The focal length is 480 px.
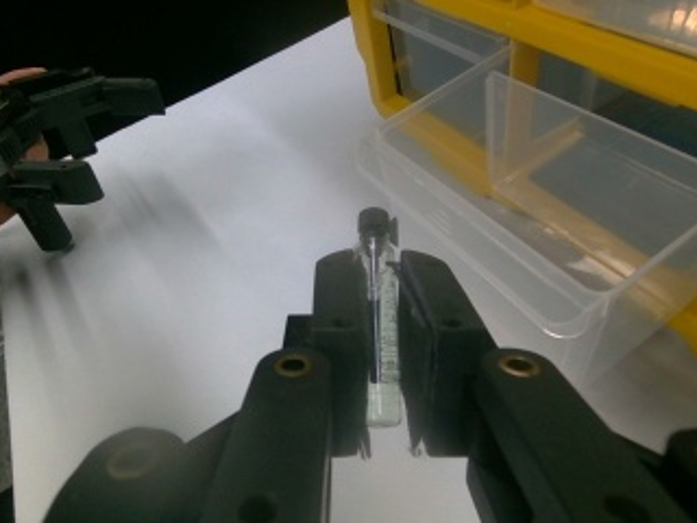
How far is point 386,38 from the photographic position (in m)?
0.33

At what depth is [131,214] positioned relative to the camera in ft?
1.23

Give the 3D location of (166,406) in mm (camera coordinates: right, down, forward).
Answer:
(-101, 81, 260)

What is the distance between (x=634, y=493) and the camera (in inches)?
1.81

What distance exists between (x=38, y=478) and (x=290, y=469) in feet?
0.89

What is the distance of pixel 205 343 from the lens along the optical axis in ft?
0.92

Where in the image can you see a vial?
[380, 317]

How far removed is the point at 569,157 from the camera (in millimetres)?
211

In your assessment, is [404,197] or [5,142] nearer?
[404,197]

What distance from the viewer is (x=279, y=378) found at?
0.210 ft

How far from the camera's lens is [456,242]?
166 mm

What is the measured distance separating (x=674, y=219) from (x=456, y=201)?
8.9cm

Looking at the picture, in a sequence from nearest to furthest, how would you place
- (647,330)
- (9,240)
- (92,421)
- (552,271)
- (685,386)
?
(552,271), (647,330), (685,386), (92,421), (9,240)

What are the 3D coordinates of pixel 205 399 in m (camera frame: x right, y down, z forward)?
(-0.078, 0.076, 0.257)

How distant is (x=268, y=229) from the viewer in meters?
0.33

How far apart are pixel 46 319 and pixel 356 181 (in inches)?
9.33

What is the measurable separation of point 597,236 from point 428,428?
0.19 metres

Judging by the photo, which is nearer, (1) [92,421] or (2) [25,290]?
(1) [92,421]
